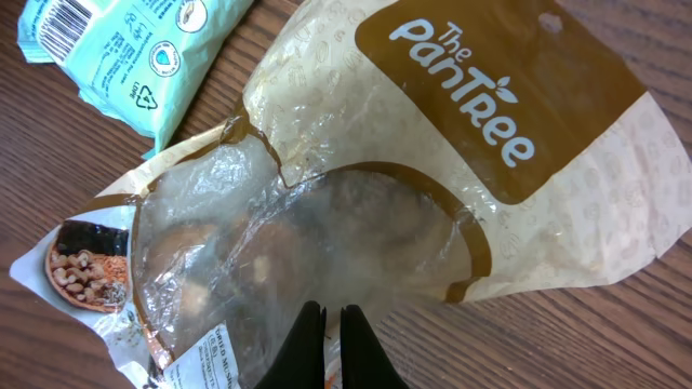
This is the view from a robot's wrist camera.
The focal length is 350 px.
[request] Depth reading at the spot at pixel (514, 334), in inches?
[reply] 6
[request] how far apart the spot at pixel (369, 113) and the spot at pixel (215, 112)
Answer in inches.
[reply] 3
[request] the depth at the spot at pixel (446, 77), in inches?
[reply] 4
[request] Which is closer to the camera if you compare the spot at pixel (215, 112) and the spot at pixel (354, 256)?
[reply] spot at pixel (354, 256)
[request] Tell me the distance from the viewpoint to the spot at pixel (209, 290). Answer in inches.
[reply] 6
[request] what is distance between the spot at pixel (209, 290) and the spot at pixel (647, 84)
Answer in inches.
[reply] 7
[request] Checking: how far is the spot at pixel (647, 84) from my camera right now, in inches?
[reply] 5
